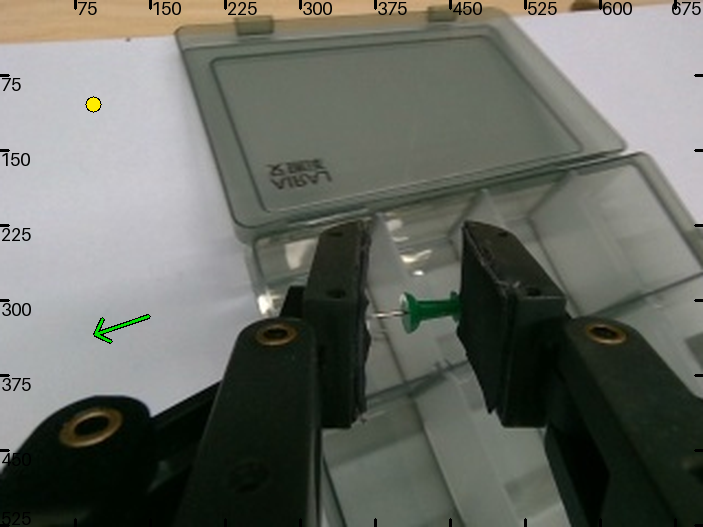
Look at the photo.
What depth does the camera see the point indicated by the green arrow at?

Depth: 18.5 centimeters.

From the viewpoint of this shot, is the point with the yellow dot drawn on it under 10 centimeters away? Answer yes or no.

No

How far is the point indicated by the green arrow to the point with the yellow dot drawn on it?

They're about 11.2 centimeters apart.

